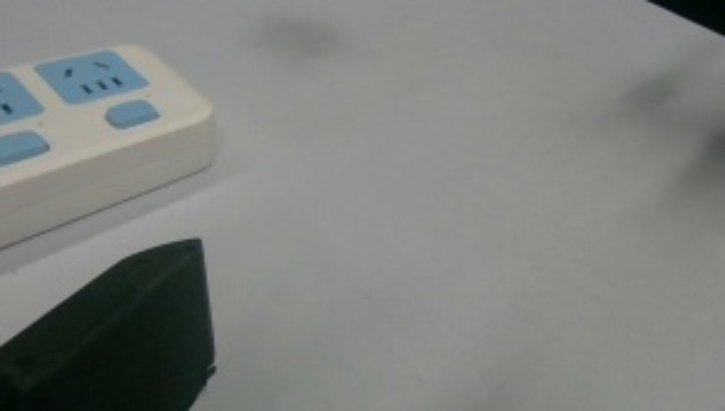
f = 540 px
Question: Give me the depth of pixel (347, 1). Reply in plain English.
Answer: The distance from the camera to pixel (347, 1) is 414 millimeters.

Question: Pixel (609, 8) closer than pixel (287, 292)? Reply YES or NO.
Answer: NO

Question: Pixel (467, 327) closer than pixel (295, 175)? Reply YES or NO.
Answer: YES

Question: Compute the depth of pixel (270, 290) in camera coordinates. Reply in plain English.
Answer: The camera is separated from pixel (270, 290) by 212 millimeters.

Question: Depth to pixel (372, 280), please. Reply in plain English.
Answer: As far as I can tell, pixel (372, 280) is 222 millimeters from the camera.

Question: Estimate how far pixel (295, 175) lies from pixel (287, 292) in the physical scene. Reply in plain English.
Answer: The distance from pixel (287, 292) to pixel (295, 175) is 69 millimeters.

